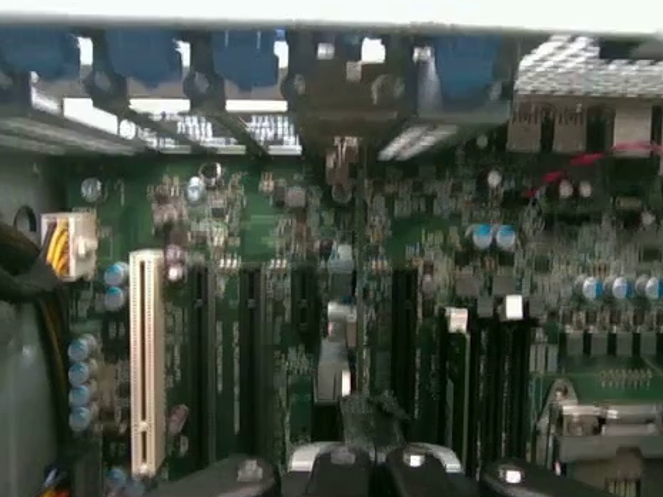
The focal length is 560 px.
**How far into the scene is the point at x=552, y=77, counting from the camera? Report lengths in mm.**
About 164 mm.

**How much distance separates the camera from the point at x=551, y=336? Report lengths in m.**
About 0.232 m.

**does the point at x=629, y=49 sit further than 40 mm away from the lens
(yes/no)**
Yes.

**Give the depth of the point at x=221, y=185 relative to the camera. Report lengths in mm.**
About 226 mm.

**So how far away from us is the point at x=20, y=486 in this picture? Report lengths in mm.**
About 207 mm.

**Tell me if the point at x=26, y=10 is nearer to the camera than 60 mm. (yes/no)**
No.

